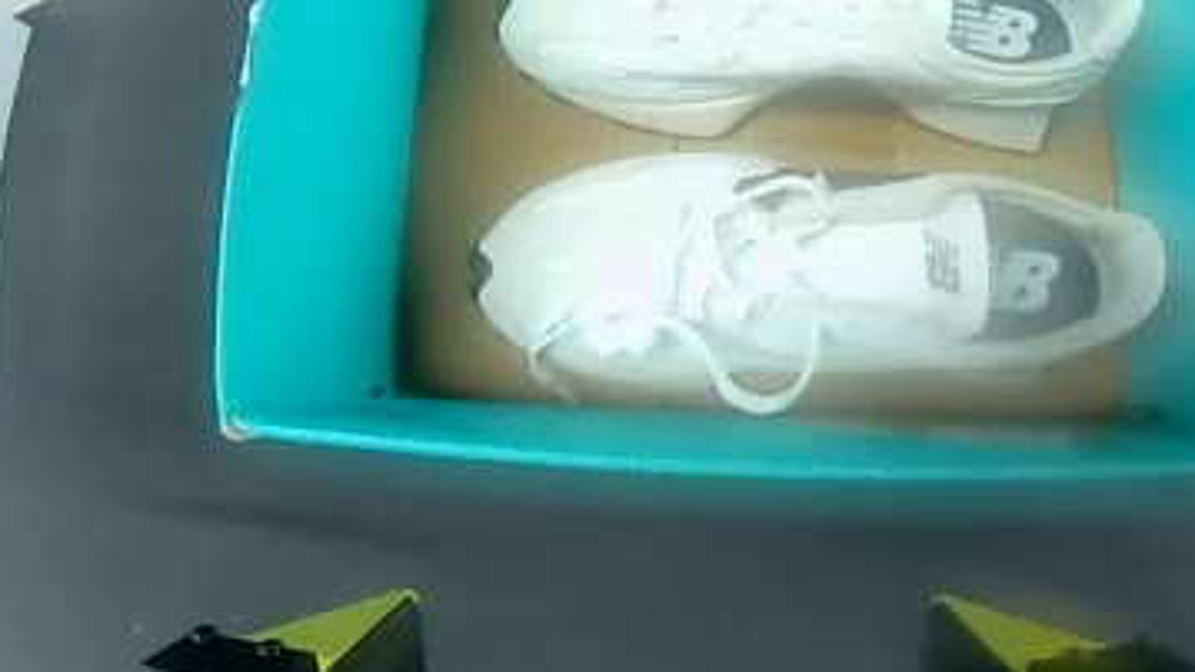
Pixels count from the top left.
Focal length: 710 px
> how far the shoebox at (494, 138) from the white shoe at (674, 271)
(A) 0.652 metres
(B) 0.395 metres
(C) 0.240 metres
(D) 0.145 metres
(D) 0.145 metres
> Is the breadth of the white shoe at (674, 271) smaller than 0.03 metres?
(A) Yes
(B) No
(B) No
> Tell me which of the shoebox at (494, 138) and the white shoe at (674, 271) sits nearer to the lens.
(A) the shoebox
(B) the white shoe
(B) the white shoe
